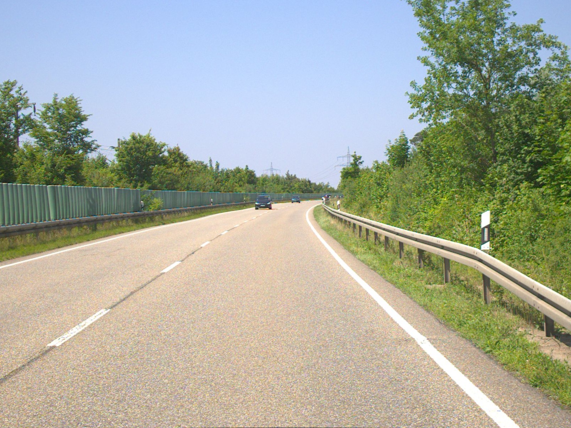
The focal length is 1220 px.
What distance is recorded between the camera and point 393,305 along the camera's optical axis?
17218 millimetres

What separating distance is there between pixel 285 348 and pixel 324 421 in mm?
3931

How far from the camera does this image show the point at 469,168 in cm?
3943

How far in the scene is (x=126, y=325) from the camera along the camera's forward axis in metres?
14.5

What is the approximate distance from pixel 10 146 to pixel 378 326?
119 feet

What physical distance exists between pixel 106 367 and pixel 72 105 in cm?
5260

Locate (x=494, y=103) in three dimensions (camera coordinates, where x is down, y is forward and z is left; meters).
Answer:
(-3.13, 34.89, -5.95)

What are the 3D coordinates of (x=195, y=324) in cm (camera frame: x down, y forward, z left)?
(131, 1468, 108)

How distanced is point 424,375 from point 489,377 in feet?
1.81

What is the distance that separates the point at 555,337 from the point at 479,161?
883 inches

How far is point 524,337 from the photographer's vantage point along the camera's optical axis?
1246 cm

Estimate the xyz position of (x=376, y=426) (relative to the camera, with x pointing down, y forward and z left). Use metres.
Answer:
(1.42, 8.26, -0.62)

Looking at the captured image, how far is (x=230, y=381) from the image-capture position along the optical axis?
1022 cm

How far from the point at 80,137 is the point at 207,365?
2105 inches

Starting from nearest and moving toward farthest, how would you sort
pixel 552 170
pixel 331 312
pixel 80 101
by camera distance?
1. pixel 331 312
2. pixel 552 170
3. pixel 80 101

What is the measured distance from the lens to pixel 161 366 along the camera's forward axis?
36.1 ft

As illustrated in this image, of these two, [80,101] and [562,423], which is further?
[80,101]

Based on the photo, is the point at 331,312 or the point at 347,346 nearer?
the point at 347,346

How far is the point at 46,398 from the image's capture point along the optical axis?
9.22 m

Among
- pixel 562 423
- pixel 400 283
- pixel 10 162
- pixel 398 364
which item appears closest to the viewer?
pixel 562 423

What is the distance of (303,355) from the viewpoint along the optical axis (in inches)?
465

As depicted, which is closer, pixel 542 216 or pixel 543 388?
pixel 543 388

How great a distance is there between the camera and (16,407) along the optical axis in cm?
881
